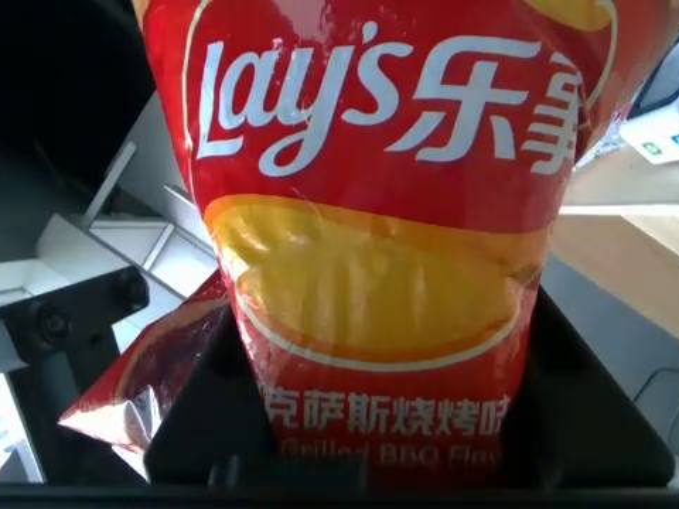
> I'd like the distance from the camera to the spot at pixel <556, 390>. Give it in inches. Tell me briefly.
Estimated at 3.0 inches.
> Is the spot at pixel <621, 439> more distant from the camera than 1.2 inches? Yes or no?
Yes.
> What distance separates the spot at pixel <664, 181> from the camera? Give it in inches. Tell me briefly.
About 17.0 inches.
